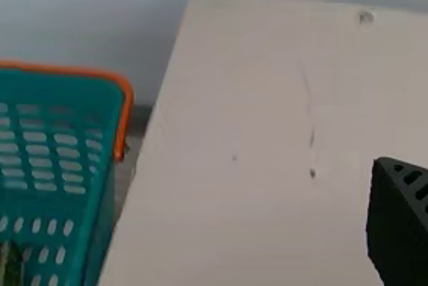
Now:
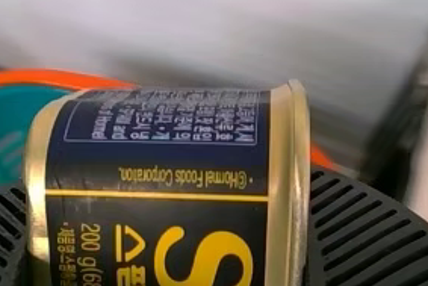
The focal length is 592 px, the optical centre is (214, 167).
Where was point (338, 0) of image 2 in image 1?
[129, 0]
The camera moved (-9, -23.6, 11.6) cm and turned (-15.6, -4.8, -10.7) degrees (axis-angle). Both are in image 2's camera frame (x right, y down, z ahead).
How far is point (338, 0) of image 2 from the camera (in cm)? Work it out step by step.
Same point in image 1: (129, 0)
Lens distortion: small
With the camera's turn undone = (129, 0) rotated by (15.6, 4.8, 10.7) degrees = (224, -201)
Shift in y = -201 − 0 = -201 px
Pixels from centre = -201 − 167 = -368 px
Depth = (focal length × move down − pixels from centre × move ahead) / shift = (592 × (-23.6) − (-368) × 11.6) / (-201) = (-13971.2 − (-4268.8)) / (-201) = -9702.4 / (-201) = 48.3 cm
